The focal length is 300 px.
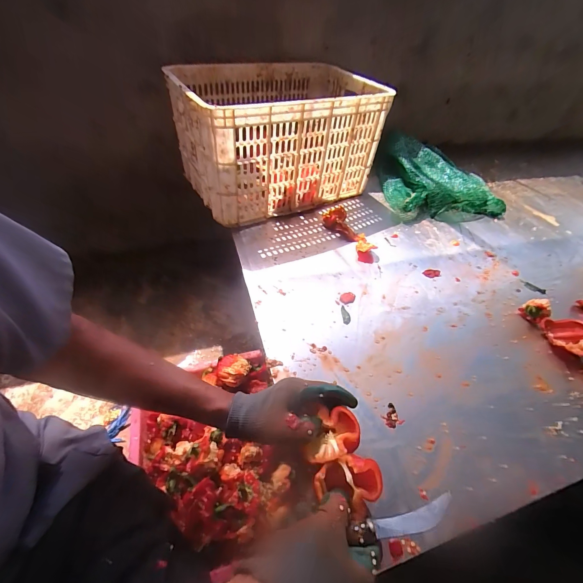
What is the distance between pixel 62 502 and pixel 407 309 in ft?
2.092

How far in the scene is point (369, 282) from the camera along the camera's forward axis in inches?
27.66

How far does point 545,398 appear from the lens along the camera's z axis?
0.526 meters

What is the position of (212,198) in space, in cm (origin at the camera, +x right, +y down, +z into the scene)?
(-19.3, -22.8, 72.8)

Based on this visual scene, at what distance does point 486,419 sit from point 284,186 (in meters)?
0.670

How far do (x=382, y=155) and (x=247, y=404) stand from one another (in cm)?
96.5

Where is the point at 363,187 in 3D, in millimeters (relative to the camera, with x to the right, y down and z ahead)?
(233, -336, 967)

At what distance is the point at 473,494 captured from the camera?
418 millimetres

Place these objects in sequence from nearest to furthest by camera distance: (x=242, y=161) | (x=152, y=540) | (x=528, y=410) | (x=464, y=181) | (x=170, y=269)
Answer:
(x=152, y=540) < (x=528, y=410) < (x=242, y=161) < (x=464, y=181) < (x=170, y=269)

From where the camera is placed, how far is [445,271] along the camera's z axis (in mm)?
746

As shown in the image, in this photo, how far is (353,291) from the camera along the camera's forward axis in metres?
0.683

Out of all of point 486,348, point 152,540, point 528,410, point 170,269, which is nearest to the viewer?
point 152,540

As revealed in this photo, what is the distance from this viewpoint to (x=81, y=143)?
1.034 meters

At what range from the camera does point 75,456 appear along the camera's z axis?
408 millimetres

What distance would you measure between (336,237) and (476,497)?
2.002ft

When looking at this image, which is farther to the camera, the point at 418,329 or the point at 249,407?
the point at 418,329

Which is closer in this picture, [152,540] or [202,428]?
[152,540]

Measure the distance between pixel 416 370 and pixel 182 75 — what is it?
941 millimetres

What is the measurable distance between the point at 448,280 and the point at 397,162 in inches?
19.77

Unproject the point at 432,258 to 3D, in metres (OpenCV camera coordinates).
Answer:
(0.368, -0.087, 0.779)

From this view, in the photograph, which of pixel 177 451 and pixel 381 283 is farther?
pixel 381 283

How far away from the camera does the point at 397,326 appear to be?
61.9 cm

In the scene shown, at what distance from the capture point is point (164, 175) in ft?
3.553
